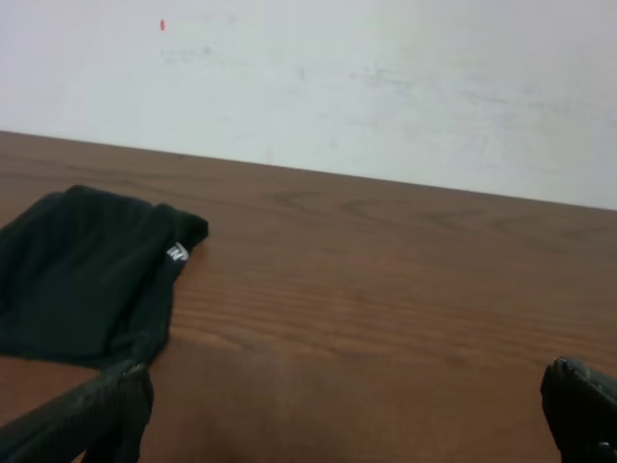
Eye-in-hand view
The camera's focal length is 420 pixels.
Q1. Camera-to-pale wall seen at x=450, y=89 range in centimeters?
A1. 53.0 cm

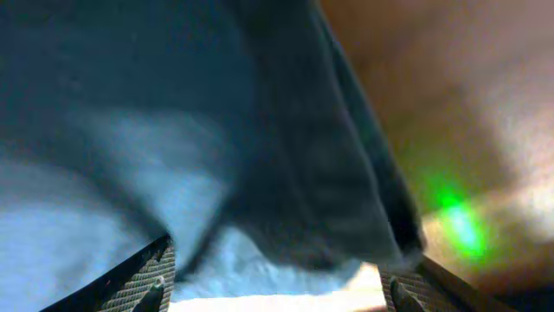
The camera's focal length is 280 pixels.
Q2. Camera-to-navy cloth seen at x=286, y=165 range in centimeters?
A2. 7.0 cm

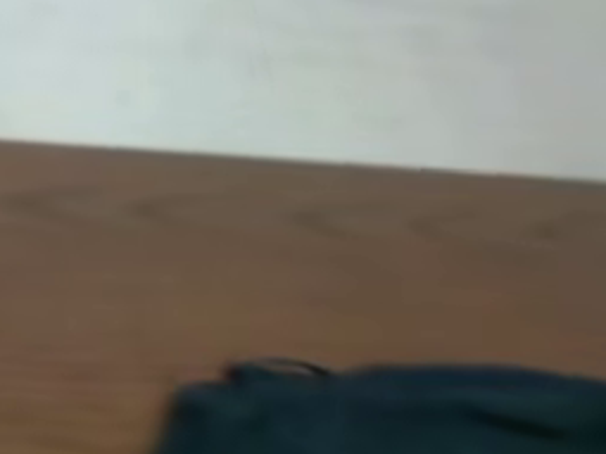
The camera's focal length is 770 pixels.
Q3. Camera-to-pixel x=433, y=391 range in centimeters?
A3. 37.9 cm

